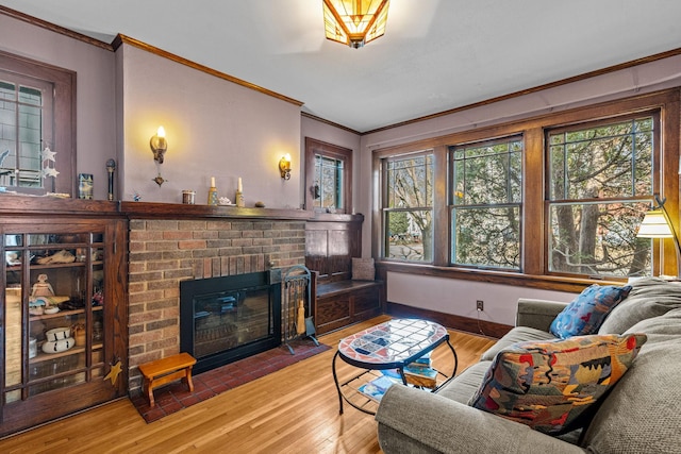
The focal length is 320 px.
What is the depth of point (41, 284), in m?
2.182
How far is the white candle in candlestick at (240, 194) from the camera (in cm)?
312.7
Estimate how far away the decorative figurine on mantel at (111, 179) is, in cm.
253.1
